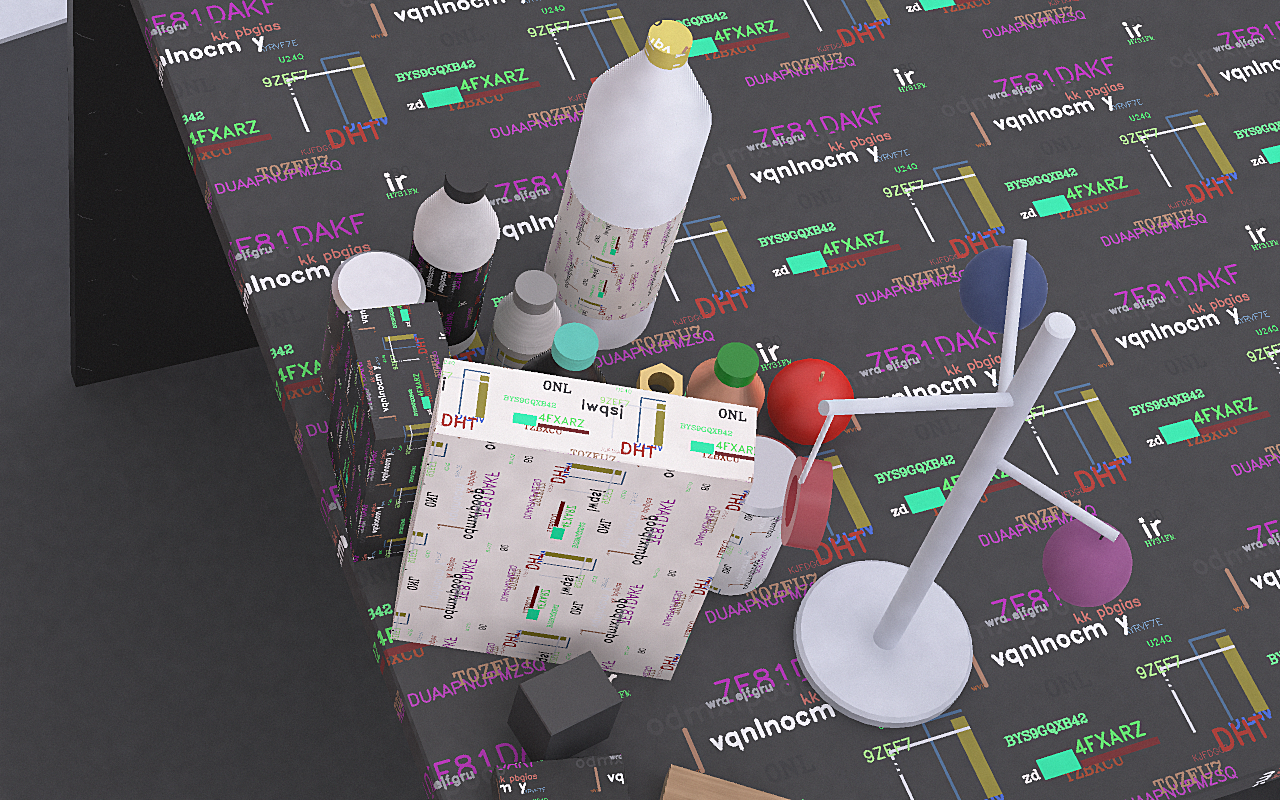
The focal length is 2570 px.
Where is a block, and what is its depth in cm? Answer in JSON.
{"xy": [564, 709], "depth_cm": 171.1}
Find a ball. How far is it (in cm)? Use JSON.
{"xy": [1086, 565], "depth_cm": 161.7}
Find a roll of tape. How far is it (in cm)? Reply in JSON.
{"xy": [807, 504], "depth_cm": 152.7}
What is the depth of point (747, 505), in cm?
175.0
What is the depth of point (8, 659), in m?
2.605
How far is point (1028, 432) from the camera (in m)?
1.977
